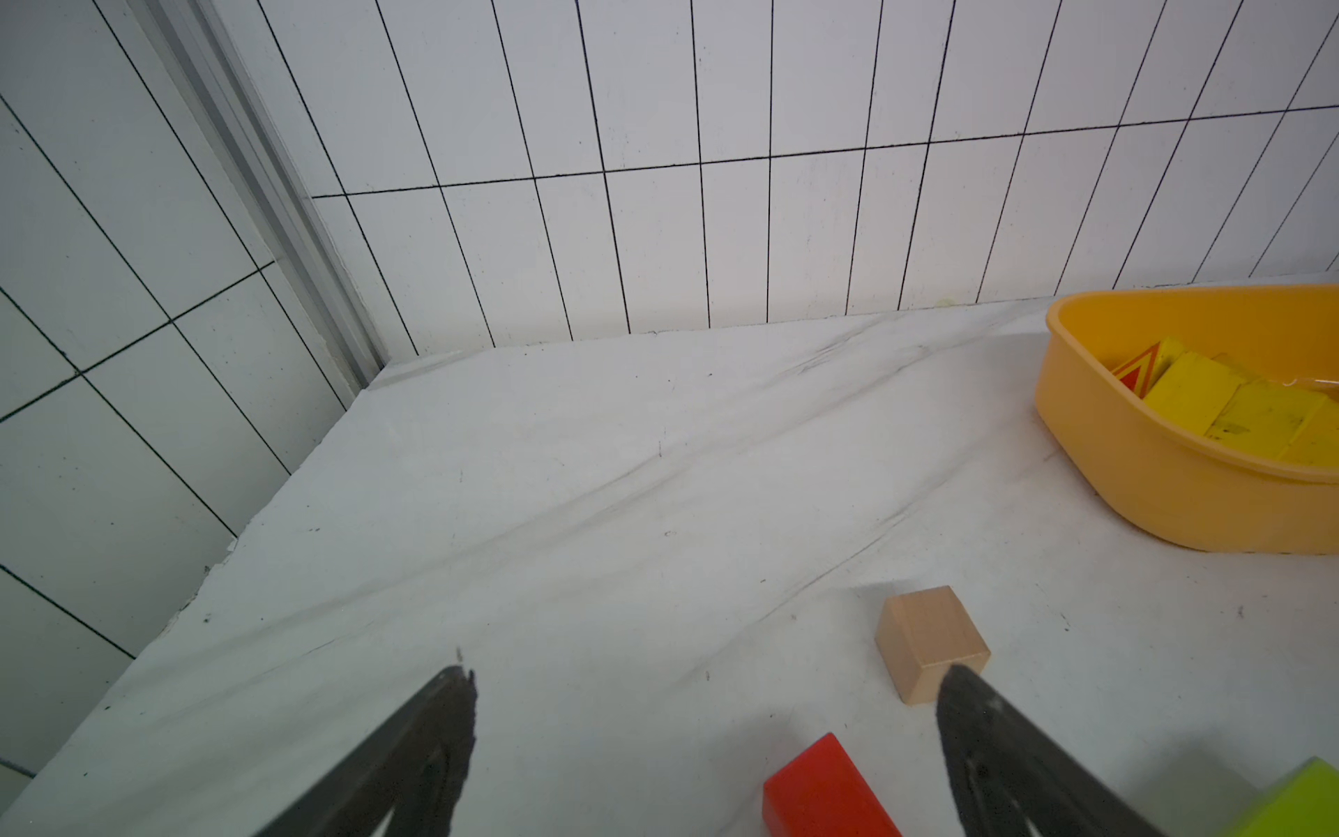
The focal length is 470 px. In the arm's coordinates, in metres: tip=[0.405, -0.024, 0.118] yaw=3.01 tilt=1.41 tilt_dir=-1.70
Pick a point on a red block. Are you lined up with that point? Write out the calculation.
Red block: at (821, 793)
Where the gripper would land if lowered straight down: below the picture
Gap right in the picture ≈ 0.036 m
Gap up in the picture ≈ 0.007 m
Picture right, in the arm's axes = (cos(yaw), sin(yaw)) = (cos(3.01), sin(3.01)) = (-0.991, 0.131)
Picture up, in the arm's axes = (-sin(yaw), cos(yaw)) = (-0.131, -0.991)
Move = gap right * picture right + gap up * picture up = 0.036 * (-0.991, 0.131) + 0.007 * (-0.131, -0.991) = (-0.037, -0.002) m
Target = tip + move = (0.405, -0.024) + (-0.037, -0.002) = (0.368, -0.026) m
Length of the move = sqrt((-0.037)^2 + (-0.002)^2) = 0.037 m
Lined up (within 0.02 m)? 0.037 >= 0.02, so no
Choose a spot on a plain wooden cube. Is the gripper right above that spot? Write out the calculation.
Plain wooden cube: at (932, 643)
Where the gripper would land if lowered straight down: below the picture
Gap right in the picture ≈ 0.088 m
Gap up in the picture ≈ 0.050 m
Picture right, in the arm's axes = (cos(yaw), sin(yaw)) = (cos(3.01), sin(3.01)) = (-0.991, 0.131)
Picture up, in the arm's axes = (-sin(yaw), cos(yaw)) = (-0.131, -0.991)
Move = gap right * picture right + gap up * picture up = 0.088 * (-0.991, 0.131) + 0.050 * (-0.131, -0.991) = (-0.094, -0.038) m
Target = tip + move = (0.405, -0.024) + (-0.094, -0.038) = (0.311, -0.062) m
Length of the move = sqrt((-0.094)^2 + (-0.038)^2) = 0.101 m
Lined up (within 0.02 m)? 0.101 >= 0.02, so no
